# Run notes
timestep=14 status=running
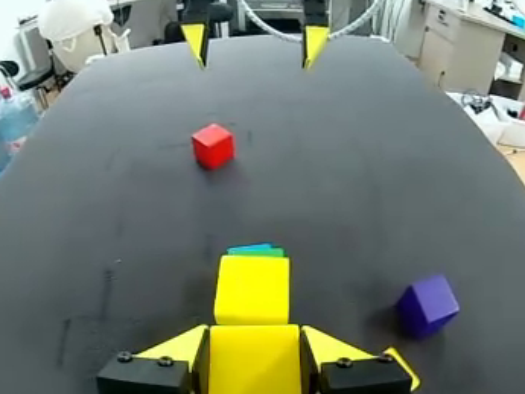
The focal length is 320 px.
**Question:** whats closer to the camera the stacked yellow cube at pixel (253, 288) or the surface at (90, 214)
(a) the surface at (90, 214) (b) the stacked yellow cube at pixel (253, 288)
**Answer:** b

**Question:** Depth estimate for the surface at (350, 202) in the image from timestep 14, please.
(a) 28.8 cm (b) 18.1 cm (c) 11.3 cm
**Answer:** a

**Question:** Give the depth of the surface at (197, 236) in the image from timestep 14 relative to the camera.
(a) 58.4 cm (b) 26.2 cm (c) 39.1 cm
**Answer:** b

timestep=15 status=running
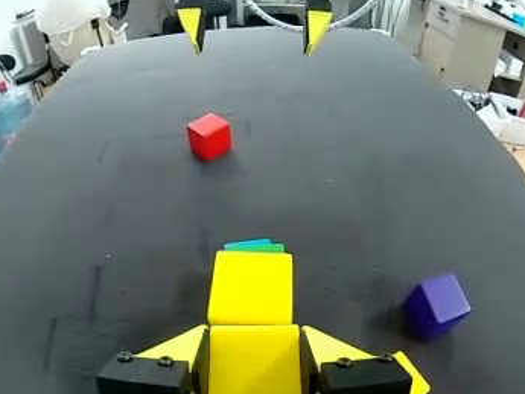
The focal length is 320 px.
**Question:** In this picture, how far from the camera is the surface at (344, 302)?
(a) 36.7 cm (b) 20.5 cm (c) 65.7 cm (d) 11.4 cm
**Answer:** b

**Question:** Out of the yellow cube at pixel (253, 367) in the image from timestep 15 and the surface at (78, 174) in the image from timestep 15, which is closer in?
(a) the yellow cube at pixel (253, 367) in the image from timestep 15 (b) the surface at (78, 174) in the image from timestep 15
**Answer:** a

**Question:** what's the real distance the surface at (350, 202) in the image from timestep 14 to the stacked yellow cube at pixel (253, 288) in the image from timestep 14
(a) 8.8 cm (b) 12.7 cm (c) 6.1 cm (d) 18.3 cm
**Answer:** d

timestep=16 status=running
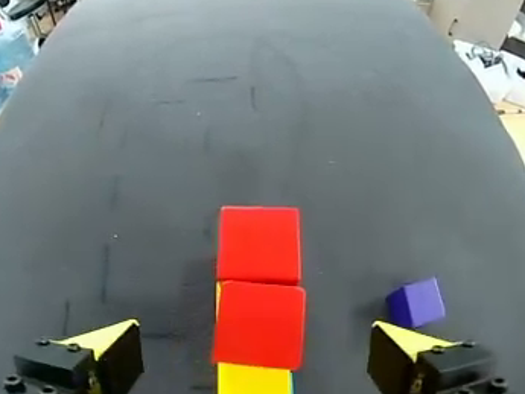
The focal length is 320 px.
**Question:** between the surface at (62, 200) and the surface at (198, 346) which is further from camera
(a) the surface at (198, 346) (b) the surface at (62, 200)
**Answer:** b

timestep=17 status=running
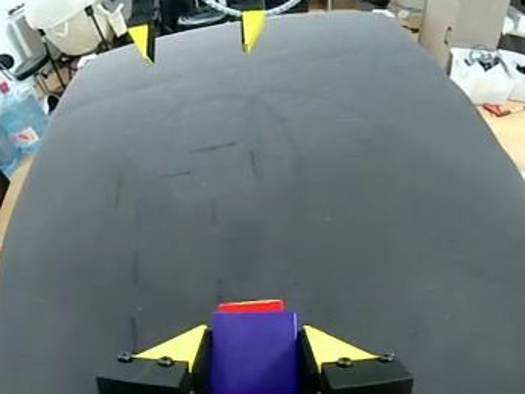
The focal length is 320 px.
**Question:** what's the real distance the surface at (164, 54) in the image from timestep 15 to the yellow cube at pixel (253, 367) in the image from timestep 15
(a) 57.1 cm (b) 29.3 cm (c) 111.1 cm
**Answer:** a

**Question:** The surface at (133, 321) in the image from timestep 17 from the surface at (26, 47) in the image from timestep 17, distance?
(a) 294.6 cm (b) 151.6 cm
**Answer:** a

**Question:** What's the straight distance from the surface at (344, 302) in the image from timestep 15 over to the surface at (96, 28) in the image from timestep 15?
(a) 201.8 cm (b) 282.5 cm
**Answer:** a

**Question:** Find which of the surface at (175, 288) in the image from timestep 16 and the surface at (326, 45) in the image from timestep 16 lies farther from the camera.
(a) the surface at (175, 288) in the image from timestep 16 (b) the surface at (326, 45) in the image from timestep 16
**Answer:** b

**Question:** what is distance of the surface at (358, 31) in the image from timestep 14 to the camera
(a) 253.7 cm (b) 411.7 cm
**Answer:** a

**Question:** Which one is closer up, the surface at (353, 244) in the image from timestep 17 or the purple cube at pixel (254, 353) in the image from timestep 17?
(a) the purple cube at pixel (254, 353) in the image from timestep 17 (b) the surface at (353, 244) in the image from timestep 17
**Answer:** a

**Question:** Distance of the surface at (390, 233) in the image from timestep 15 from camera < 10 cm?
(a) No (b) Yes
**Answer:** a

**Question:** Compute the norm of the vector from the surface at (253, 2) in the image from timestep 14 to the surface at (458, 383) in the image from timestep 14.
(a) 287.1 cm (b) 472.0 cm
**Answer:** a

